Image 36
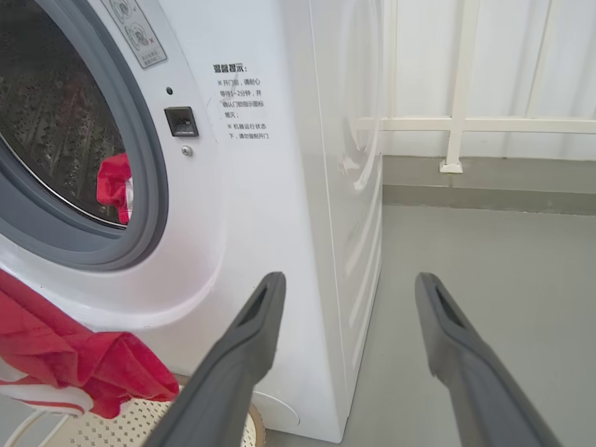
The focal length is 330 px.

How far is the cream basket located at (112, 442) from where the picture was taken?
47.2 cm.
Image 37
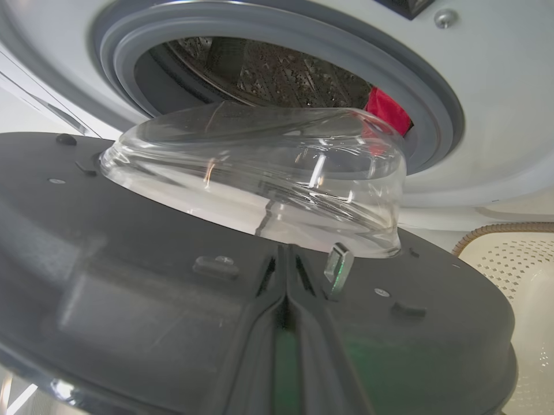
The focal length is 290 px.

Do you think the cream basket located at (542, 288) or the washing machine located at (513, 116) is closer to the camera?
The washing machine.
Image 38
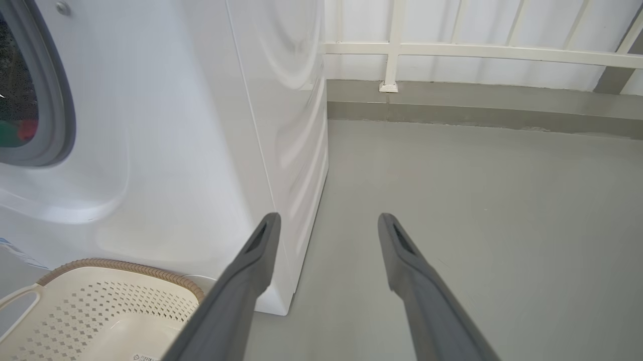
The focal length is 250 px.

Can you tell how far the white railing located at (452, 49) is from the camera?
80.6 cm.
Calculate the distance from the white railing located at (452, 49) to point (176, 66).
93.0 cm.
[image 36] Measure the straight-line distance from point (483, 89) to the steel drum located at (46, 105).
99.7 cm.
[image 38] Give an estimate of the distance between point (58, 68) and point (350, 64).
89.9 cm.
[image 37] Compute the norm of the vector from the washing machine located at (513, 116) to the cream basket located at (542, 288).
38.0 cm.
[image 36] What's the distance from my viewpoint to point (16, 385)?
22.3 cm.
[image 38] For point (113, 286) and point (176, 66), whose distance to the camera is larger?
Point (113, 286).
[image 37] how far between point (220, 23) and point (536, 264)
49.5 cm.
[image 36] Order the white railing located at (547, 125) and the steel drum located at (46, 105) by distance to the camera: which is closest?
The steel drum.
